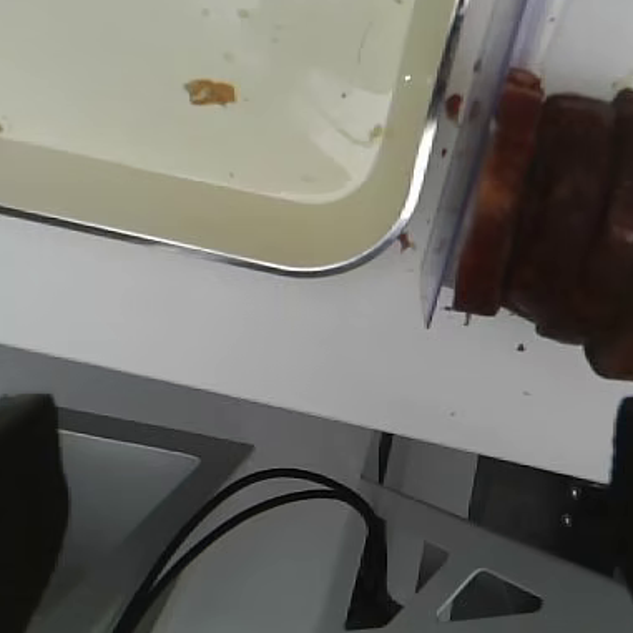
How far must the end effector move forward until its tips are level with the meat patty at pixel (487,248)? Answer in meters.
~0.048m

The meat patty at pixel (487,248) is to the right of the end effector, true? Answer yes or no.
yes

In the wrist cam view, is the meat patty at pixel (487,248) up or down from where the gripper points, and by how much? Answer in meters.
up: 0.014m

